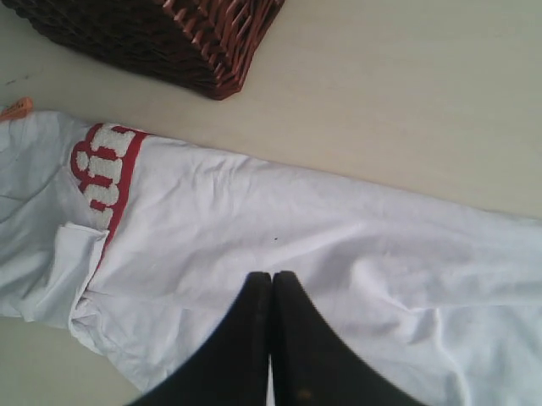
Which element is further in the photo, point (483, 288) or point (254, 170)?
point (254, 170)

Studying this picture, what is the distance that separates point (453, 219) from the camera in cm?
30.6

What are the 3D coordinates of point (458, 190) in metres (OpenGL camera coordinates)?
(0.142, -0.003, -0.316)

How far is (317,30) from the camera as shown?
403mm

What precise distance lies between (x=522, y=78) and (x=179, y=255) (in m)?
0.31

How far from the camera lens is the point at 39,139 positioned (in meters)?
0.47

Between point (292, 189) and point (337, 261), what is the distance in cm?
7.1

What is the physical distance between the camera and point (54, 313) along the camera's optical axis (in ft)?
1.20

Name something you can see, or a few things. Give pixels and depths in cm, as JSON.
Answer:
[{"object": "shirt", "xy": [254, 228], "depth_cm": 34.4}]

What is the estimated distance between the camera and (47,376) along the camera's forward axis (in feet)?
1.23

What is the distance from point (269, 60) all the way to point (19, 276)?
31.3 centimetres

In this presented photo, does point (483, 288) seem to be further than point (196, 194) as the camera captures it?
No

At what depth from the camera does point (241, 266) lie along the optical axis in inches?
13.24

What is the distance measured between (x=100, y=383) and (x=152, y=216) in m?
0.15

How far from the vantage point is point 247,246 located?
341mm

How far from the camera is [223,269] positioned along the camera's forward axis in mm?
340

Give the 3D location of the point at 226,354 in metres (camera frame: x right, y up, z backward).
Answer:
(-0.008, -0.030, -0.075)
